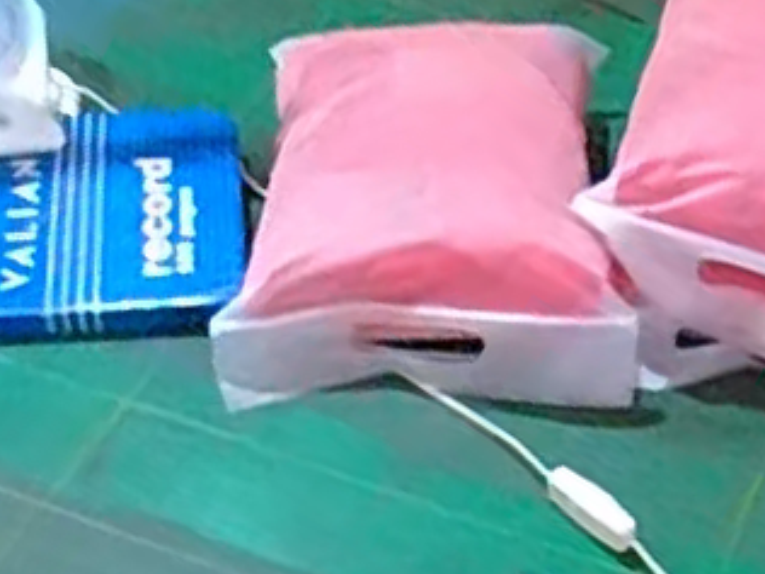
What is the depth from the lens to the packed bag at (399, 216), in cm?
88.0
